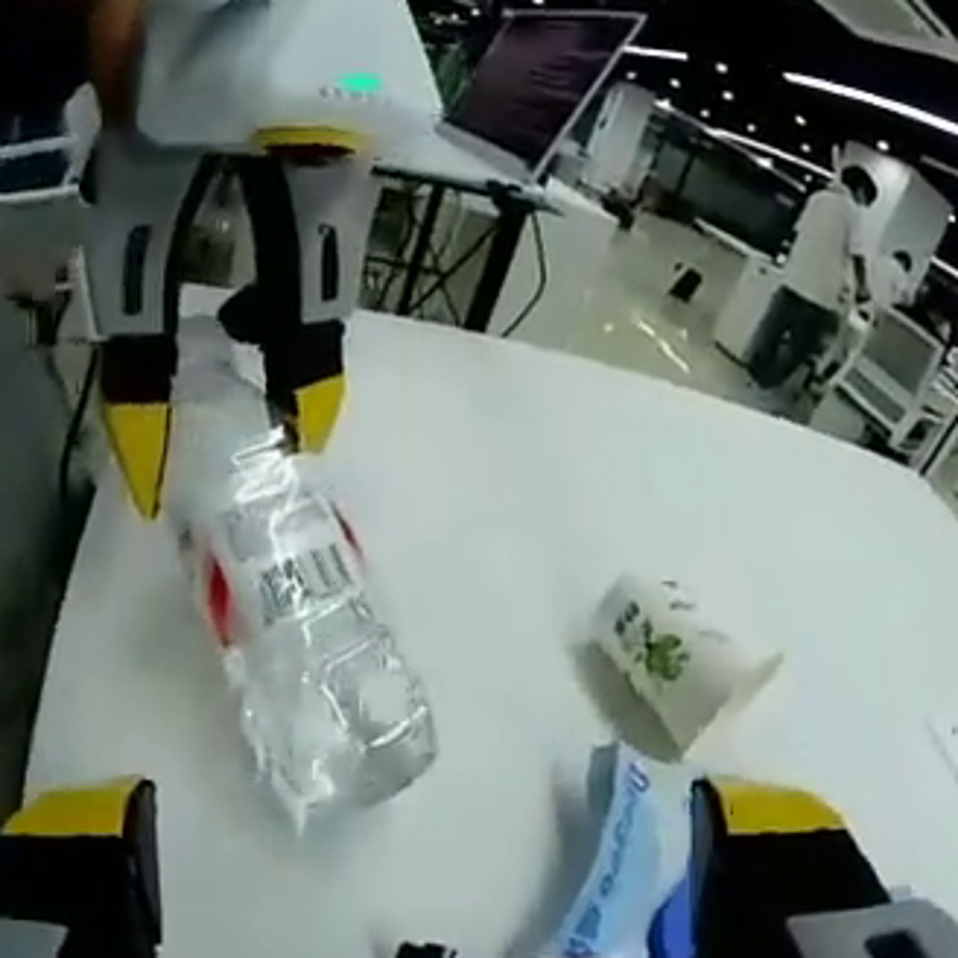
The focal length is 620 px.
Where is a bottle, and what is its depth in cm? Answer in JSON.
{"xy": [331, 702], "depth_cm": 17.6}
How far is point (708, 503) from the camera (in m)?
0.478
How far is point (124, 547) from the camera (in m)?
0.272
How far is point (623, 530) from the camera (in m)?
0.407
